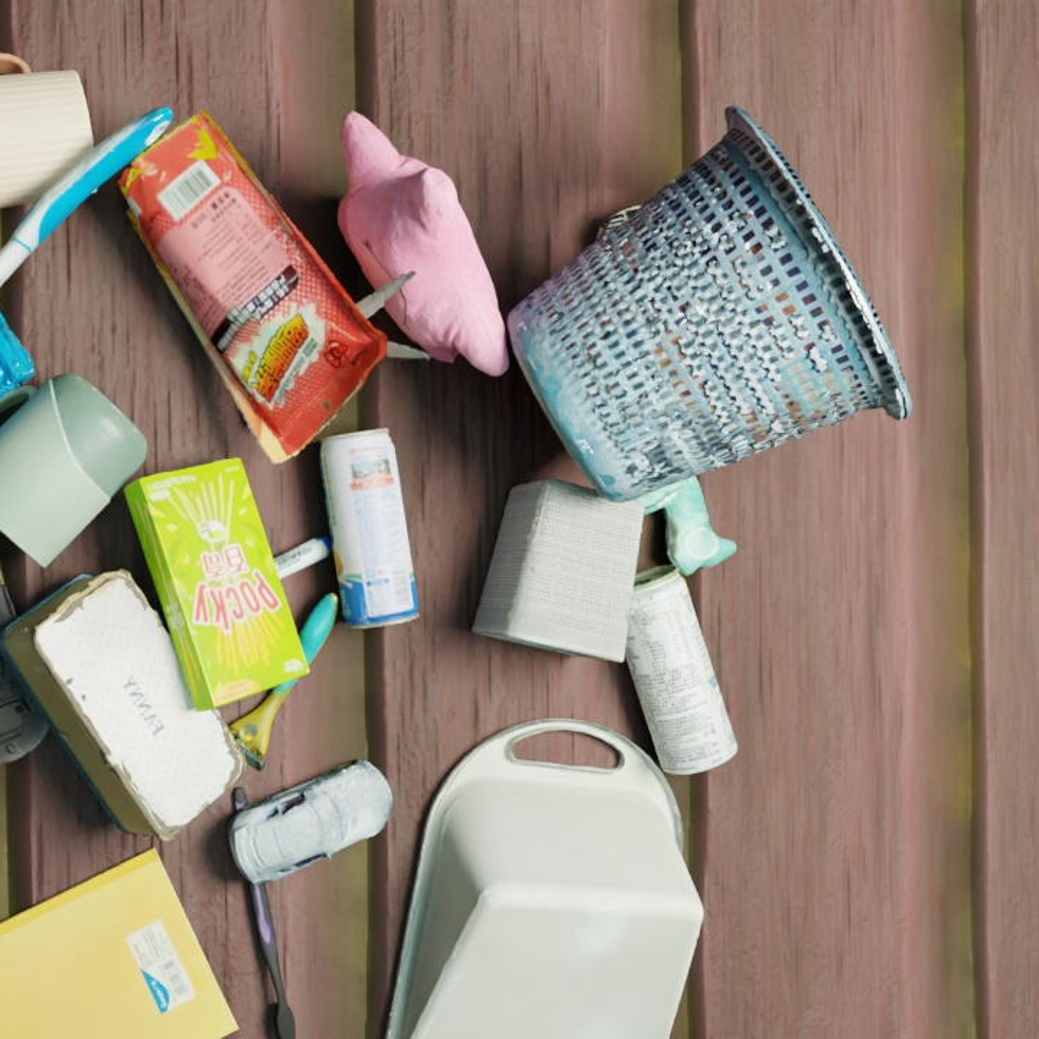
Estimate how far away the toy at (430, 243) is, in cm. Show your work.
Endpoints: (349, 112), (450, 363)
Real span ≈ 18.1 cm
Span in the image = sqrt((450 - 349)^2 + (363 - 112)^2) = 271 px
Focal length ≈ 1320 px
Distance = focal length * real span / span in the image = 1320 * 18.1 / 271 = 88.2 cm
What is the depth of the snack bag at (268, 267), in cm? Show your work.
Endpoints: (134, 160), (338, 413)
Real span ≈ 21.2 cm
Span in the image = sqrt((338 - 134)^2 + (413 - 160)^2) = 325 px
Distance = focal length * real span / span in the image = 1320 * 21.2 / 325 = 86.1 cm
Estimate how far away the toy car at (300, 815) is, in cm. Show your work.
Endpoints: (232, 857), (389, 786)
Real span ≈ 12.1 cm
Span in the image = sqrt((389 - 232)^2 + (857 - 786)^2) = 172 px
Distance = focal length * real span / span in the image = 1320 * 12.1 / 172 = 92.9 cm
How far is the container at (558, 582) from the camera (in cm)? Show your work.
Endpoints: (583, 486), (548, 650)
Real span ≈ 11.9 cm
Span in the image = sqrt((583 - 548)^2 + (650 - 486)^2) = 168 px
Distance = focal length * real span / span in the image = 1320 * 11.9 / 168 = 93.5 cm
